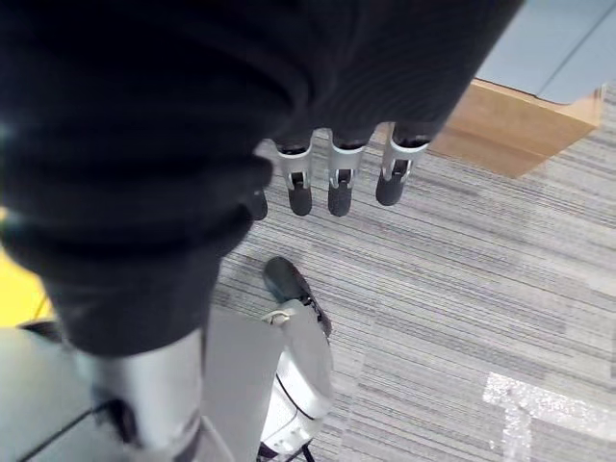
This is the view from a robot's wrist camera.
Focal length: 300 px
Is point (534,347) nearer than 100 centimeters to the camera or not?
a) Yes
b) No
a
what depth is point (561,300) at
a) 203.7 centimeters
b) 109.5 centimeters
c) 58.9 centimeters
d) 31.6 centimeters
c
Along the viewing direction, how far away is point (576,403)?
a) 34.1 centimeters
b) 143.0 centimeters
c) 88.7 centimeters
d) 55.0 centimeters
d
Estimate how far from the lens point (547,31) is.
a) 68.9 centimeters
b) 37.1 centimeters
b
